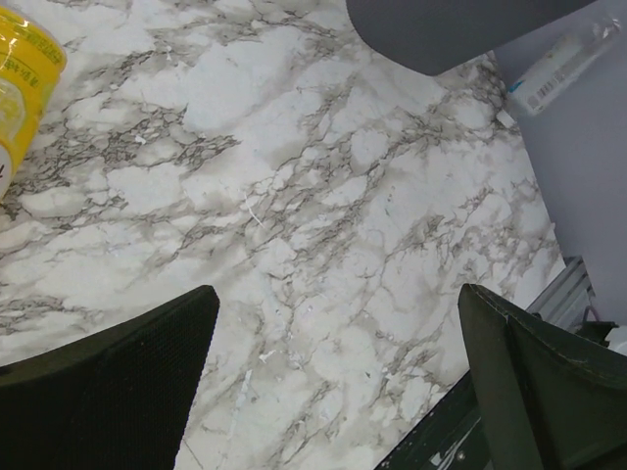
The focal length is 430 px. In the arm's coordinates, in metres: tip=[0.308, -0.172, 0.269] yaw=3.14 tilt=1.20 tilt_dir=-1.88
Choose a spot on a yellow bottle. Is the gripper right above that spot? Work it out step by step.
Yellow bottle: pixel (0, 54)
Going straight down, the gripper lands at: (149, 317)
Error right in the picture ≈ -0.114 m
Error up in the picture ≈ 0.150 m
Picture right, in the arm's axes = (cos(yaw), sin(yaw)) = (cos(3.14), sin(3.14)) = (-1.000, 0.002)
Picture up, in the arm's axes = (-sin(yaw), cos(yaw)) = (-0.002, -1.000)
Move = error right × picture right + error up × picture up = -0.114 × (-1.000, 0.002) + 0.150 × (-0.002, -1.000) = (0.114, -0.150) m
New position = tip + move = (0.308, -0.172) + (0.114, -0.150) = (0.422, -0.322) m
Distance to move = √(0.114² + (-0.150)²) = 0.188 m
Lined up (within 0.02 m)? 0.188 ≥ 0.02, so no
